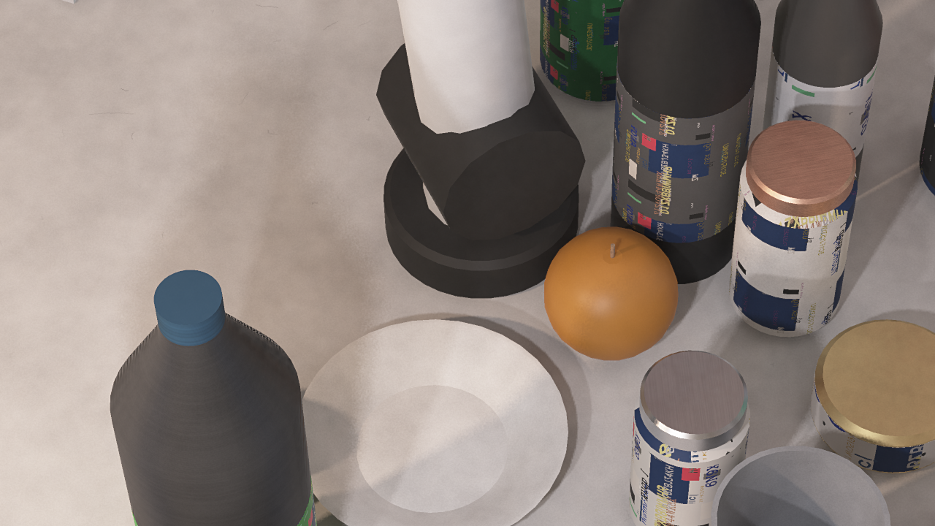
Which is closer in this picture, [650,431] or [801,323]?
[650,431]

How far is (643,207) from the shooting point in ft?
4.931

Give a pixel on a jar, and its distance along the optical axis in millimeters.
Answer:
(792, 228), 1438 millimeters

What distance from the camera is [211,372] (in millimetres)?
1179

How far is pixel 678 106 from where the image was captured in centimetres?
142.3

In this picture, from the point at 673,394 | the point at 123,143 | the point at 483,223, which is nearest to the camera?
the point at 673,394

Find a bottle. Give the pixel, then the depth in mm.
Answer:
(210, 418), 1188 mm

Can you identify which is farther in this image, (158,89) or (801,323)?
(158,89)

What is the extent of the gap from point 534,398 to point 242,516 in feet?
0.959

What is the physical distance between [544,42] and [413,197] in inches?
5.67

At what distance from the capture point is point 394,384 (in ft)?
4.932

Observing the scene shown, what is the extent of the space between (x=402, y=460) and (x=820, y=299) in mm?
252

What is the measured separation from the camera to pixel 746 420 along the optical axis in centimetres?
137.7

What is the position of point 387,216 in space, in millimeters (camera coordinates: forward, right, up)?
(1545, -46, 27)

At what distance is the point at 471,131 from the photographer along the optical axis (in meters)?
1.455

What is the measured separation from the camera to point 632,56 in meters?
1.415

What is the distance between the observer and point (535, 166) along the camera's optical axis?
1475 millimetres

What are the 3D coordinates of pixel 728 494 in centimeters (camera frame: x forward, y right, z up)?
(137.3, 13.5, -11.9)

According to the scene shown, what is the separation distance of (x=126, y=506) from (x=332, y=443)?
11.8cm
